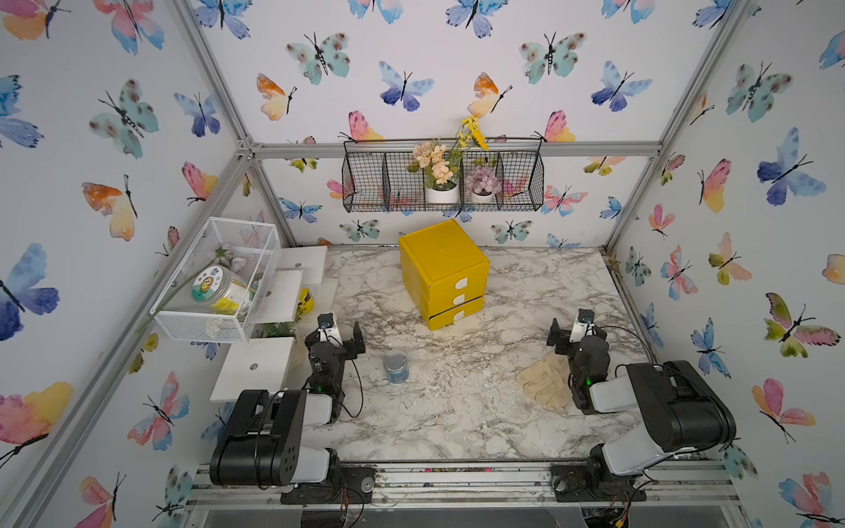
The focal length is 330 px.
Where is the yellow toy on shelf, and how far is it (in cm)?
(306, 299), 99.4 cm
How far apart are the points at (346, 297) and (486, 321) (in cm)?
46.4
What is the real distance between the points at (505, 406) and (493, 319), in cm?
27.1
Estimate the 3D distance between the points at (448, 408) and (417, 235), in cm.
48.7
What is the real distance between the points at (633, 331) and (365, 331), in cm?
82.2
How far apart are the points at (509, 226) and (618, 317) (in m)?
0.465
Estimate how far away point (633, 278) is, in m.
1.139
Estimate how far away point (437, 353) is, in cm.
96.6
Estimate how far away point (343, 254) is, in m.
1.224
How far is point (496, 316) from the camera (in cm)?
105.4
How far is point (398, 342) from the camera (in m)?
0.995
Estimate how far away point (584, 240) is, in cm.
124.9
